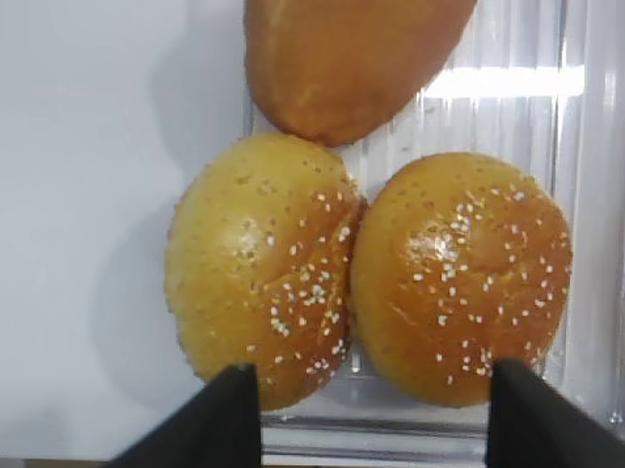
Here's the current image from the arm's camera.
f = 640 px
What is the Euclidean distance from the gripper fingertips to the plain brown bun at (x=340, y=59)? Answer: 5.1 inches
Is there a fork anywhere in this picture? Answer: No, there is no fork in view.
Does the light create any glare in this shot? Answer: Yes, there is a bright streak of glare on the clear plastic near the top right.
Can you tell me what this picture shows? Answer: It shows two seeded buns and part of a plain one in a clear ridged container on a pale surface, with blurry dark gripper tips at the bottom edge.
